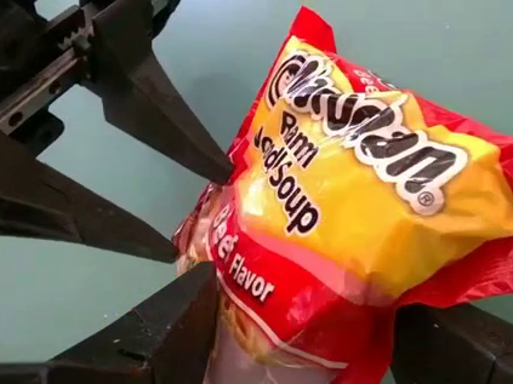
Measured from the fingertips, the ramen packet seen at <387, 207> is 42 millimeters away.
